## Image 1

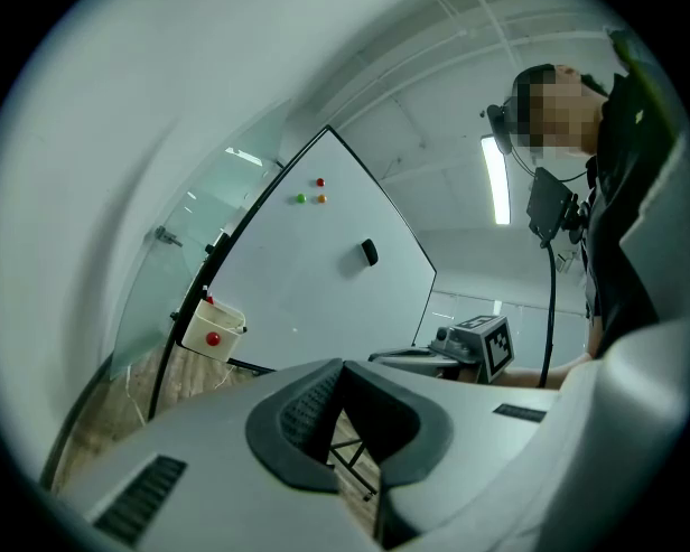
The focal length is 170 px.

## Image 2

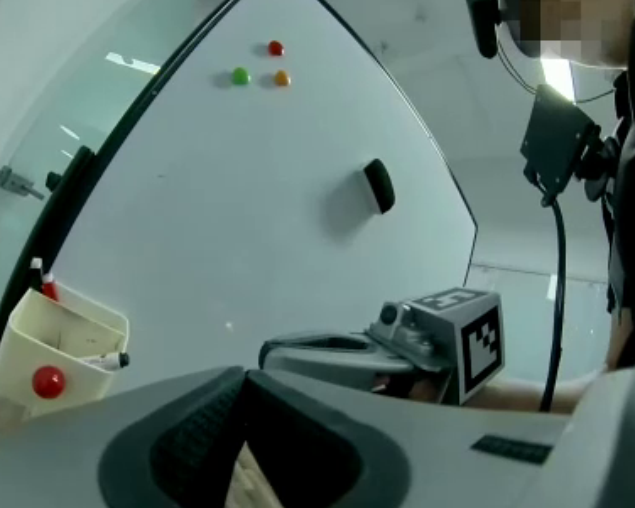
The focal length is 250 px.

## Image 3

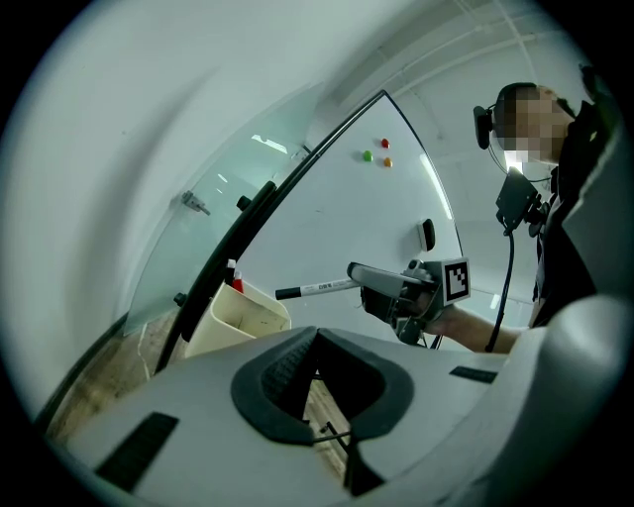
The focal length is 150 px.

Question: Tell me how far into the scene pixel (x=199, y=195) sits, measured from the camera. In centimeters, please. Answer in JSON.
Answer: {"value_cm": 71.6}

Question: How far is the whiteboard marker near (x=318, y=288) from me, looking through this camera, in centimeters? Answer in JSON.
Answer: {"value_cm": 21.6}

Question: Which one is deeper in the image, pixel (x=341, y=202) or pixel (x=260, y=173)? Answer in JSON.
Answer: {"value": "pixel (x=260, y=173)"}

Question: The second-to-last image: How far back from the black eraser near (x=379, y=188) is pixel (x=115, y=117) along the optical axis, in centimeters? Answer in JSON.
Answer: {"value_cm": 41.7}

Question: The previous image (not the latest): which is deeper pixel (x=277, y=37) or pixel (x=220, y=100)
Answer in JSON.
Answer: {"value": "pixel (x=277, y=37)"}

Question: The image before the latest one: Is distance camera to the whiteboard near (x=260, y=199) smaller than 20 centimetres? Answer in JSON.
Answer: {"value": false}

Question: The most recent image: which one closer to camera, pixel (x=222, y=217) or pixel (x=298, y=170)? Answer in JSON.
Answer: {"value": "pixel (x=298, y=170)"}

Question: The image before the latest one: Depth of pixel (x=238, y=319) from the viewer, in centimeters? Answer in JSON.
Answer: {"value_cm": 37.3}

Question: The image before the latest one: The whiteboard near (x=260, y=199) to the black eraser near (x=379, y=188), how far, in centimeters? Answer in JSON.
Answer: {"value_cm": 26.1}

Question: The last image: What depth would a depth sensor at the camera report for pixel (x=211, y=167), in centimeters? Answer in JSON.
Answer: {"value_cm": 68.3}

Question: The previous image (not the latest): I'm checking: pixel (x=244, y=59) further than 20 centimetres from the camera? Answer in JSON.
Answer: {"value": true}

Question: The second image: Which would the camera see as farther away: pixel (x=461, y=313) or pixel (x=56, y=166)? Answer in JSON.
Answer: {"value": "pixel (x=56, y=166)"}

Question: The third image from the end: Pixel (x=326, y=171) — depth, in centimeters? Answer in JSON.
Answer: {"value_cm": 55.3}

